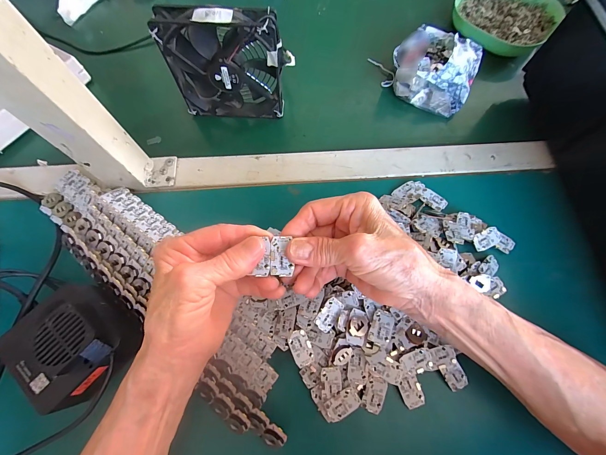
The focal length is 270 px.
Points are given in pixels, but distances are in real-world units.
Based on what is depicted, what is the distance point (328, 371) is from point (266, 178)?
21.2 centimetres

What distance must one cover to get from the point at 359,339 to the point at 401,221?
4.88 inches

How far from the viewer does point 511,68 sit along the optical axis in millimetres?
401

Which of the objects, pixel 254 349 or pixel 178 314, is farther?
pixel 254 349

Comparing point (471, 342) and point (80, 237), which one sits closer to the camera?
point (471, 342)

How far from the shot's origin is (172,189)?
1.036ft

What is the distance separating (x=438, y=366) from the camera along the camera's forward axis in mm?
241

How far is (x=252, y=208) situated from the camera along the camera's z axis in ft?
1.084

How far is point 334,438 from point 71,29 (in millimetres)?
763

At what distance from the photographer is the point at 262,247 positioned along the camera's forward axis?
0.646ft

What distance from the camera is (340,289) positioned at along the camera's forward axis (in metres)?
0.252

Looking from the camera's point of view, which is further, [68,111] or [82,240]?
[82,240]

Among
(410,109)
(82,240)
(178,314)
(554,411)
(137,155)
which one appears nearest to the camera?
(178,314)

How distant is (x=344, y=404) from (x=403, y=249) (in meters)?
0.149

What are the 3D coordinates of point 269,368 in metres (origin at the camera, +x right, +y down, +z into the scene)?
(-0.029, 0.119, 0.229)

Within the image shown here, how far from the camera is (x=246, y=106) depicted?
0.357 m

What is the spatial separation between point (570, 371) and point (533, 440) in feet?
0.452

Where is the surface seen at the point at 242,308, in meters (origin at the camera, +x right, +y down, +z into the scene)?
(-0.056, 0.075, 0.252)

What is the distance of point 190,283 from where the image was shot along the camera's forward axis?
0.172 m

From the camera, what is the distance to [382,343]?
23.0 cm

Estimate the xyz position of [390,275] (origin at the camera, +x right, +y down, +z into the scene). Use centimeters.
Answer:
(5.7, 3.1, 17.8)

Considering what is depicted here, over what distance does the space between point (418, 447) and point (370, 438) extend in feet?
0.239

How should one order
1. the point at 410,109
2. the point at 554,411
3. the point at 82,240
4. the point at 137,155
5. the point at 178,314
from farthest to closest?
the point at 410,109
the point at 137,155
the point at 82,240
the point at 554,411
the point at 178,314
